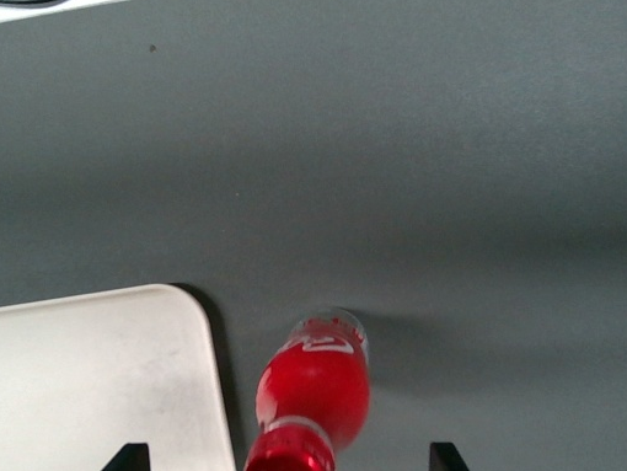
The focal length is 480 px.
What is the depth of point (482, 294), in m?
0.30
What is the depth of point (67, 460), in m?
0.34
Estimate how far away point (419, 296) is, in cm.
30.7
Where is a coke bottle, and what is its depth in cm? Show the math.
Position in the image: (312, 392)
Endpoints: (255, 405), (361, 426)
Size in pixels = √((361 - 255)² + (426 - 405)²) = 108 px
Actual size ≈ 4.3 cm
Distance from the camera = focal length · actual size / size in pixels = 480 · 4.3 / 108 = 19.1 cm
